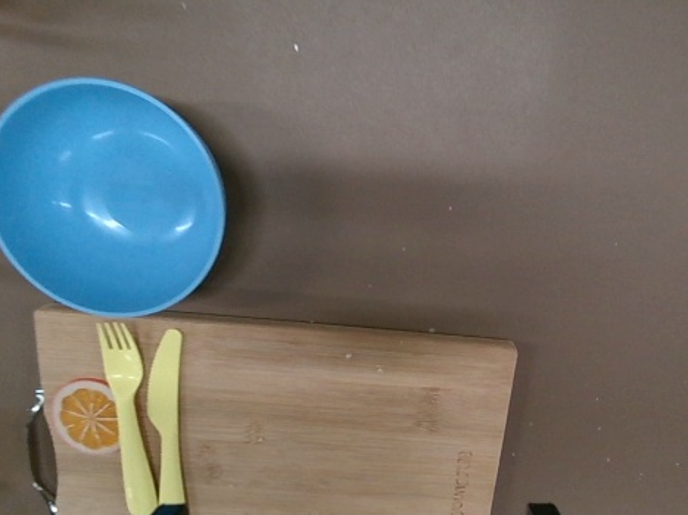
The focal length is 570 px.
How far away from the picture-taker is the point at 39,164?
1.147ft

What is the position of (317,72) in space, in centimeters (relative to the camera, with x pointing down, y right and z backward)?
(-11.3, -1.5, -36.2)

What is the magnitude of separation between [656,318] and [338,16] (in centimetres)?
29.2

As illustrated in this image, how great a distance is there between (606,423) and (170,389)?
31.8cm

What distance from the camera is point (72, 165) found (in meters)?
0.36

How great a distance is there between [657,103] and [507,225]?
0.12 metres

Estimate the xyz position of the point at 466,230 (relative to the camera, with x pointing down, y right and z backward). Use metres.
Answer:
(-0.018, 0.082, -0.378)

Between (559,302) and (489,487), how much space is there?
14.8 cm

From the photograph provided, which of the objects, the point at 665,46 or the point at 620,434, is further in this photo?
the point at 620,434

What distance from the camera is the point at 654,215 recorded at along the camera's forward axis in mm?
367

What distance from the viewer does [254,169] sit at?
378 mm

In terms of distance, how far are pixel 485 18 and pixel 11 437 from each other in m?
0.44

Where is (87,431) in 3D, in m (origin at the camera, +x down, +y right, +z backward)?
(0.124, -0.181, -0.412)

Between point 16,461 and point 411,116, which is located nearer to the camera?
point 411,116

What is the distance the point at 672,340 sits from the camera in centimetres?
38.6

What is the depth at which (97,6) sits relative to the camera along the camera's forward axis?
36.2 centimetres

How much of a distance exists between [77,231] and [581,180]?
0.32 meters

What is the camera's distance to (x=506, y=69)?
35.4 centimetres

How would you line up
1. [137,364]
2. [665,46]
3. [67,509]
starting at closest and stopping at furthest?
[665,46], [137,364], [67,509]

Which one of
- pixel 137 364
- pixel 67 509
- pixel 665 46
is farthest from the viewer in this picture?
pixel 67 509

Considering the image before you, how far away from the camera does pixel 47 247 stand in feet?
1.18

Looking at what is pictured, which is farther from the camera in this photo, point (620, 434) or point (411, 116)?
point (620, 434)

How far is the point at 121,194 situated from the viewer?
1.221 feet
